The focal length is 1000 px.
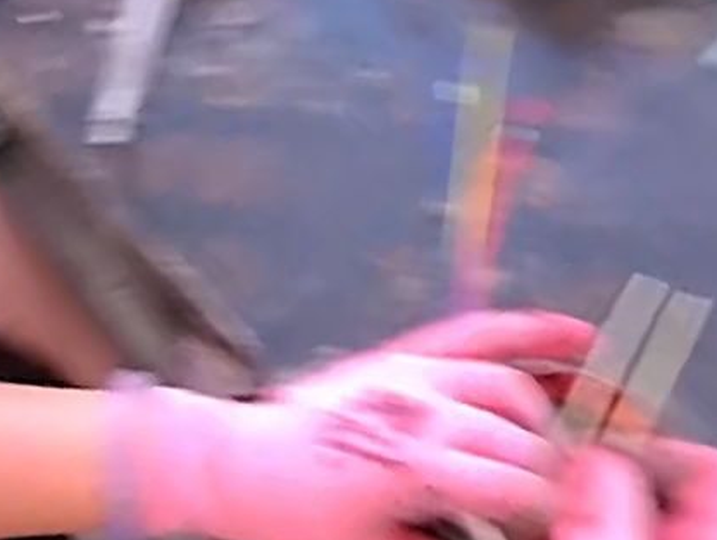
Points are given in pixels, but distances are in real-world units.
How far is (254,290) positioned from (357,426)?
98 millimetres

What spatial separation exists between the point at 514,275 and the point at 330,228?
8.1 centimetres

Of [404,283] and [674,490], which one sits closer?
[674,490]

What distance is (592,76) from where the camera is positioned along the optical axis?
0.461 m

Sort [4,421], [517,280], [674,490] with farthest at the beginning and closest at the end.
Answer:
1. [517,280]
2. [4,421]
3. [674,490]

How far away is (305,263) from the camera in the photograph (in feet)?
1.400

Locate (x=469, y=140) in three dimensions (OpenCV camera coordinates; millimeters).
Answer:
(49, -56, 442)

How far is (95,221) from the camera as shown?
43.5cm

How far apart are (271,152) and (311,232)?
0.140ft

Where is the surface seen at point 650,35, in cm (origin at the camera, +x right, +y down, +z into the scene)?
(13.5, -10.8, 47.1)

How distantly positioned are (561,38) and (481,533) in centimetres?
23.8

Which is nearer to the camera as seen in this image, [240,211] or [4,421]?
[4,421]

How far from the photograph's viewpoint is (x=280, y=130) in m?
0.450

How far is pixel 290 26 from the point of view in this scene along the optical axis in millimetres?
464

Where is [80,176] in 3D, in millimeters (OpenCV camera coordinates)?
(-121, -40, 434)

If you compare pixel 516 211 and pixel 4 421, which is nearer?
pixel 4 421

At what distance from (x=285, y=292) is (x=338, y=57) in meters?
0.115

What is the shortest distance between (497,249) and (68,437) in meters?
0.190

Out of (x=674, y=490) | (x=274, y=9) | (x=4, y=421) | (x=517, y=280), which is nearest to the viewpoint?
(x=674, y=490)

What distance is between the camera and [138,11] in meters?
0.459

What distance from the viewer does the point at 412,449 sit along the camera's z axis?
338mm

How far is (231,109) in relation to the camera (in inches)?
17.81

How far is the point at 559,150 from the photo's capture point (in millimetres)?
436
